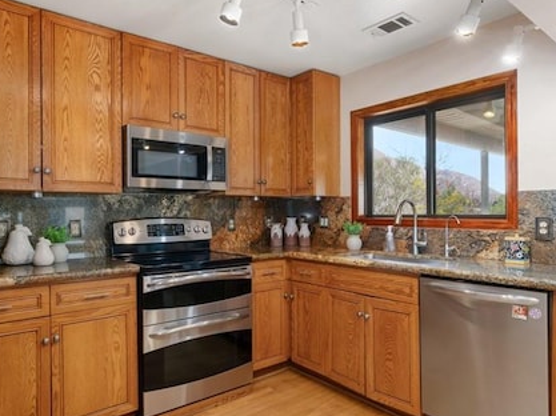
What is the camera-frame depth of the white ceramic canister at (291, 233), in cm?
363.7
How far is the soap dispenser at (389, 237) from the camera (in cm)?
299.4
